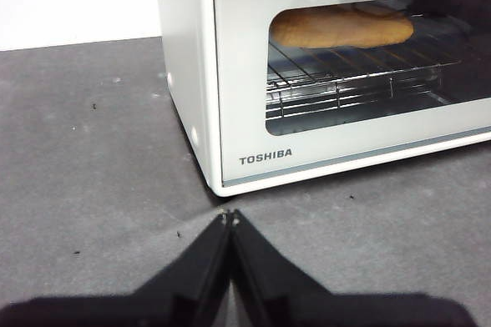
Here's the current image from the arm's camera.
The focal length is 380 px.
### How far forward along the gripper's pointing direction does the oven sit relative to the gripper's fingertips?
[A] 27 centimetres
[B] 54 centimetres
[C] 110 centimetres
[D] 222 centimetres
A

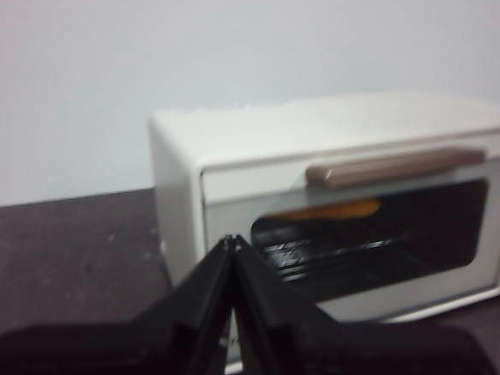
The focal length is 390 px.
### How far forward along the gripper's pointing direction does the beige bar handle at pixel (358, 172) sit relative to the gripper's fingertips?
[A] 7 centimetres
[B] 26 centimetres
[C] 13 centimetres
C

